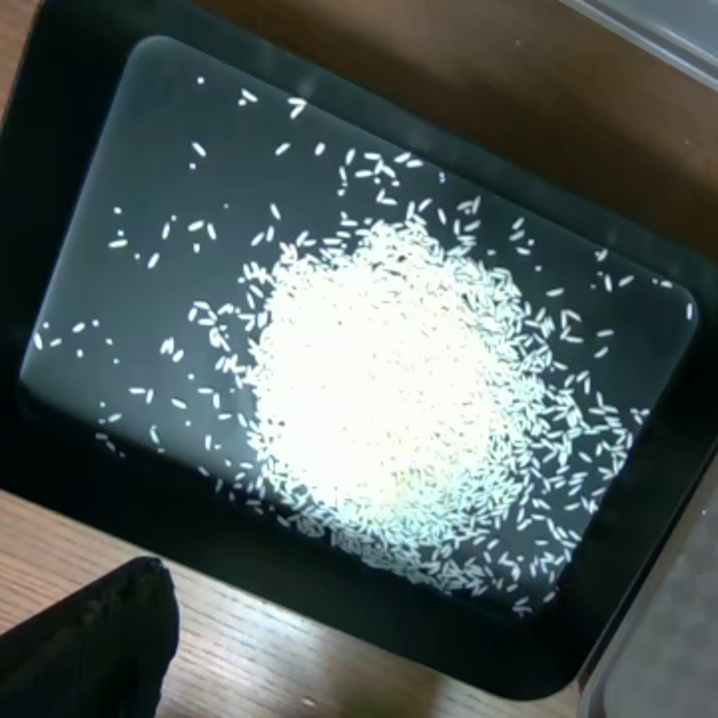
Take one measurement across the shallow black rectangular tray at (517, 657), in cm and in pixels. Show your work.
True size ≈ 19.2 cm
Edges: (229, 583), (427, 123)
Size in the image = √((427 - 229)² + (583 - 123)²) = 501 px
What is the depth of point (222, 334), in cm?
26.5
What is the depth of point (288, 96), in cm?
24.6
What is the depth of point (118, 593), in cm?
8.1
